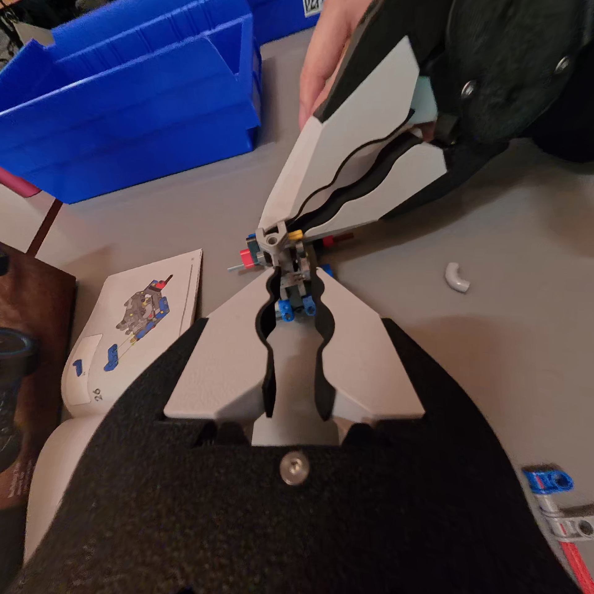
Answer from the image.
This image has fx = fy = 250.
**Is the table located at (x=450, y=353) or is the surface at (x=183, y=19) the farther one from the camera? Reply in plain English.**
The surface at (x=183, y=19) is further away.

**How far is the grey-and-blue brick model located at (x=290, y=289) away from the table located at (x=450, y=353)? Reply in plain English.**
Around 10.4 cm.

**Which one is closer up, the surface at (x=110, y=21) or the grey-and-blue brick model located at (x=290, y=289)? Reply in plain English.**
The grey-and-blue brick model located at (x=290, y=289) is the nearer one.

**depth from camera for the surface at (x=56, y=109)
Reply in plain English.**
Somewhere near 22.2 cm.

**distance from camera to the surface at (x=297, y=36)? Reply in plain English.**
About 44.0 cm.

**From this vantage point, how far off is the surface at (x=552, y=133)? Reply in plain English.**
It's about 17.1 cm away.

**Which is nearer to us in this shot, the surface at (x=76, y=71) or the surface at (x=419, y=289)? Reply in plain English.**
The surface at (x=419, y=289), by the look of it.

